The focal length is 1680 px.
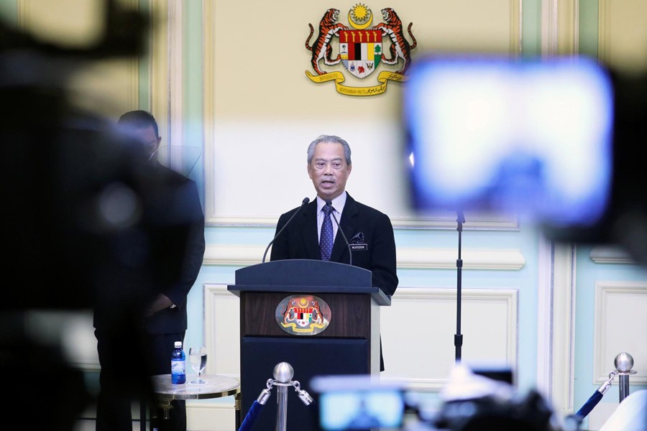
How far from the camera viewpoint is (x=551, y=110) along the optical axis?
469 millimetres

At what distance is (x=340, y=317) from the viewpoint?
530 cm

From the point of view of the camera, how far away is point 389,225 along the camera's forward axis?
6332 millimetres

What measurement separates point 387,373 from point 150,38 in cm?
884

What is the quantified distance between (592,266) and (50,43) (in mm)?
8854

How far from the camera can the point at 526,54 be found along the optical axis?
44 centimetres

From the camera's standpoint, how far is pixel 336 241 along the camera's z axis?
20.3 ft

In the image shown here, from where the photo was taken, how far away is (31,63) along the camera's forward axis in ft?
1.29

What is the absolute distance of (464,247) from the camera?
30.3ft

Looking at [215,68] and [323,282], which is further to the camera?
[215,68]

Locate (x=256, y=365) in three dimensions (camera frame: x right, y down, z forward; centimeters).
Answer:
(-21, 47, 533)

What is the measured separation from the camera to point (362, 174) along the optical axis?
9422 mm

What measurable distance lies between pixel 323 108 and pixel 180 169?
8972 millimetres

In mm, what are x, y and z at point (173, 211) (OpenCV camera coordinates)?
(-39, -1, 437)

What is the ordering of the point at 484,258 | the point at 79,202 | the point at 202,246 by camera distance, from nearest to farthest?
the point at 79,202, the point at 202,246, the point at 484,258

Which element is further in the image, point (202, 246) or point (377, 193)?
point (377, 193)

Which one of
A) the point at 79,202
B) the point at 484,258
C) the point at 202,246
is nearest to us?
the point at 79,202

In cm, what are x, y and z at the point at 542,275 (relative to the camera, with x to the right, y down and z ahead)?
(119, 33, 917)

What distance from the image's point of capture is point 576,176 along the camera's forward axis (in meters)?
0.44

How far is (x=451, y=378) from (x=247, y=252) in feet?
28.6

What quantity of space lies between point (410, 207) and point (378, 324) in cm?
529

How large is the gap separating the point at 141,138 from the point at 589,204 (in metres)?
0.11
